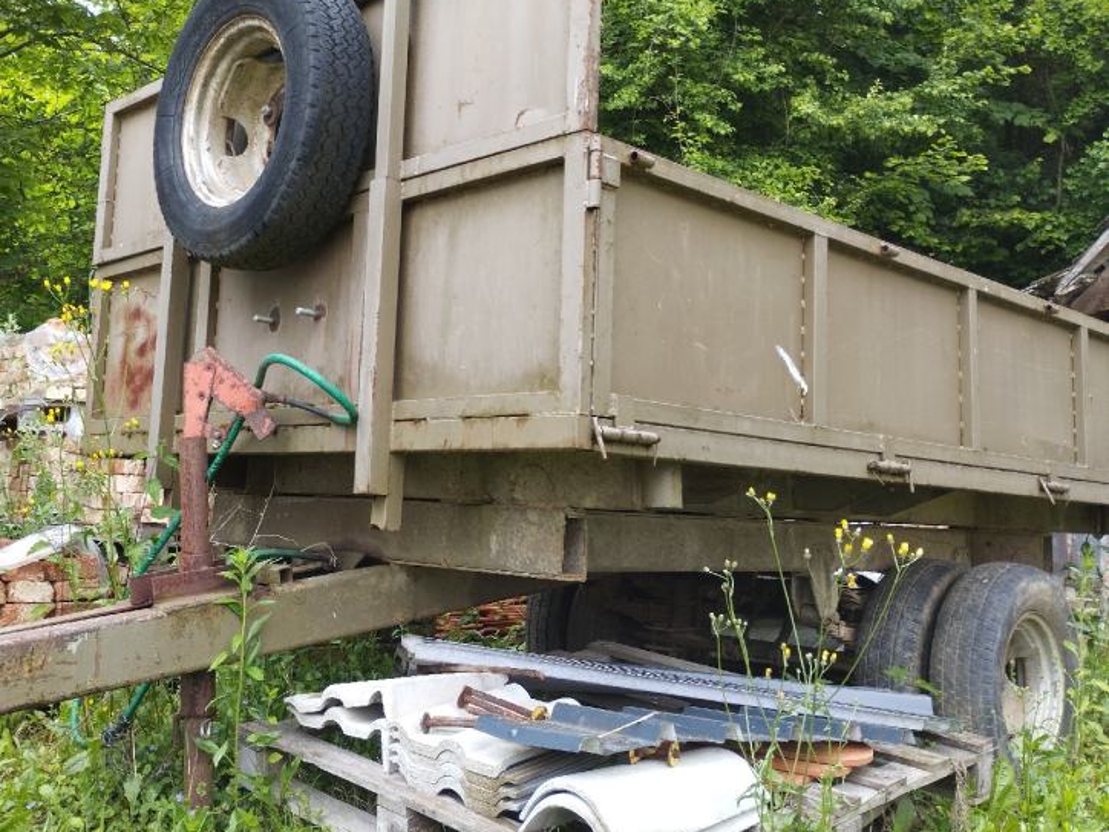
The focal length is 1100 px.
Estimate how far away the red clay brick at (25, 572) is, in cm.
491.4
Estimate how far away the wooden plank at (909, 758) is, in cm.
358.0
